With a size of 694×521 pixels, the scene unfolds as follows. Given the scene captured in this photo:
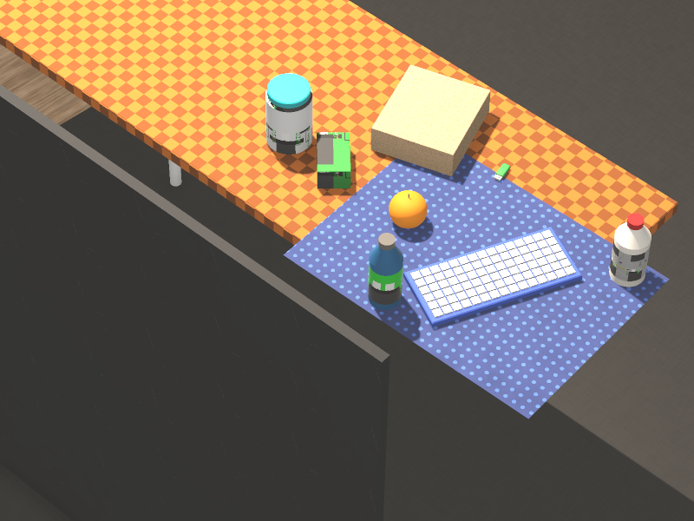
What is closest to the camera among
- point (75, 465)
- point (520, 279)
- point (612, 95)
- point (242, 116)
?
point (520, 279)

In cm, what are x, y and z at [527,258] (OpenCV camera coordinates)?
(33.1, -0.4, 421.4)

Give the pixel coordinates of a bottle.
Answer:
(630,252)

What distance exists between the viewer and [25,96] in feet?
16.878

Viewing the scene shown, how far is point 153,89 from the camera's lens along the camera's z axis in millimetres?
4512

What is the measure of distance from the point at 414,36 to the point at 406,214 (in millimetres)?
1787

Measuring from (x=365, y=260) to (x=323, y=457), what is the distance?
0.439 metres

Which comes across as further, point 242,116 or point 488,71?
point 488,71

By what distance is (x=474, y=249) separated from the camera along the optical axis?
13.941 ft

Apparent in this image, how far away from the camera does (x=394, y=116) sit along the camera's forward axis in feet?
14.391

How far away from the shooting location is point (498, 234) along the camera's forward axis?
4.274 meters

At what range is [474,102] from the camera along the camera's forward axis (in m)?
4.413

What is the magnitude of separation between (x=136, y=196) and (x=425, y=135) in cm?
71.3

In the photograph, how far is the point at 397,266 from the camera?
160.34 inches

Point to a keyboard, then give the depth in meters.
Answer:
(492,276), 4.185 meters

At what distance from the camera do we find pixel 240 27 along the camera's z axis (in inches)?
182.30

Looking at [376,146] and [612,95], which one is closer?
[376,146]

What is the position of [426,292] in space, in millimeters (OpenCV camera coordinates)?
(144, 58, 4159)

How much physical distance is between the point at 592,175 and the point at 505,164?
0.553 feet
